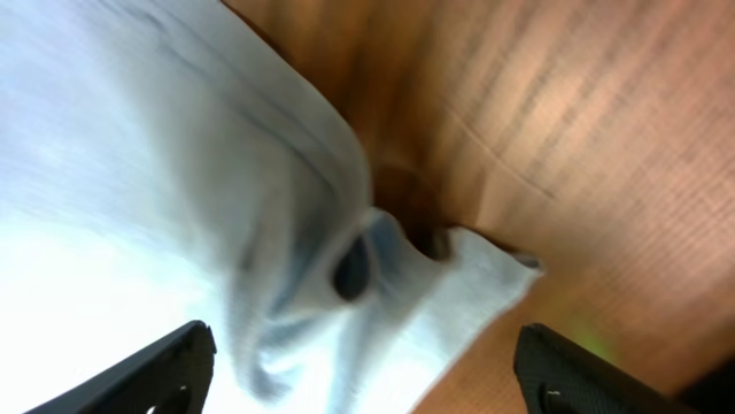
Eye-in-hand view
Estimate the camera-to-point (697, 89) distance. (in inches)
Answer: 3.6 in
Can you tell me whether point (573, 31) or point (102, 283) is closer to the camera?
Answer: point (573, 31)
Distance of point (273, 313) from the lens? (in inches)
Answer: 4.9 in
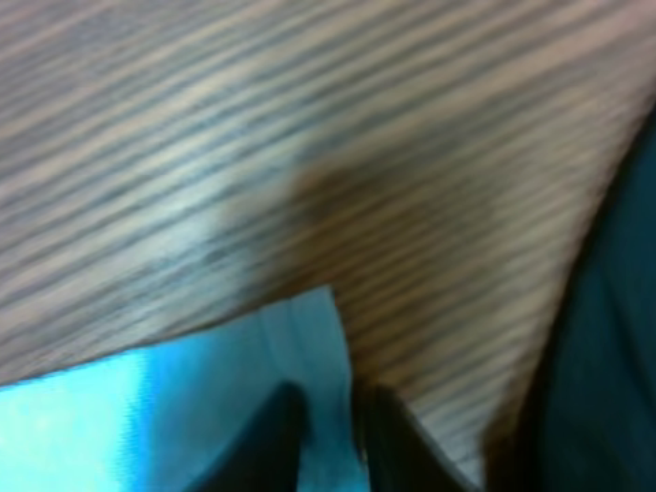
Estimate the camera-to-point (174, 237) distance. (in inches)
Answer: 3.7 in
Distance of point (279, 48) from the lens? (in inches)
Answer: 3.7 in
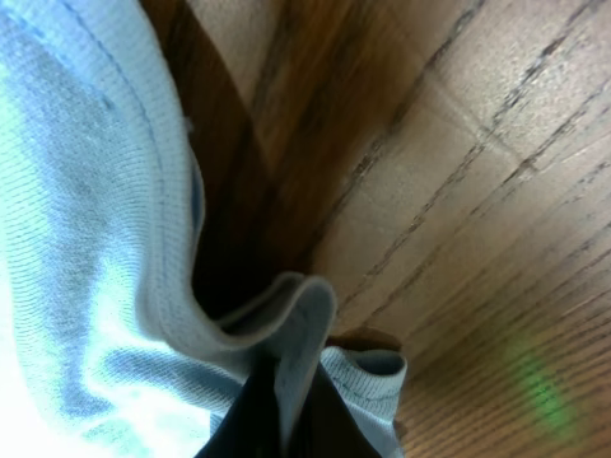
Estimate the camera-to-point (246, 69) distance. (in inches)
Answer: 2.1 in
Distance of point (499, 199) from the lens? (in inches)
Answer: 2.6 in
